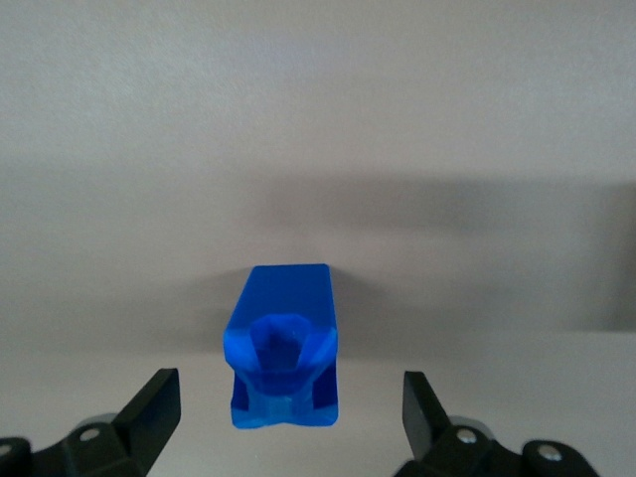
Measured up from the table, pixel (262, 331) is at eight centimetres.
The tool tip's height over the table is eight centimetres.
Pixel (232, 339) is eight centimetres above the table.
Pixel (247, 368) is nine centimetres above the table.
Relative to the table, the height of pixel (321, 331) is eight centimetres.
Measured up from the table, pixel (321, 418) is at nine centimetres.
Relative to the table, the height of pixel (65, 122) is zero centimetres.
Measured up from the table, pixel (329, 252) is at zero centimetres.
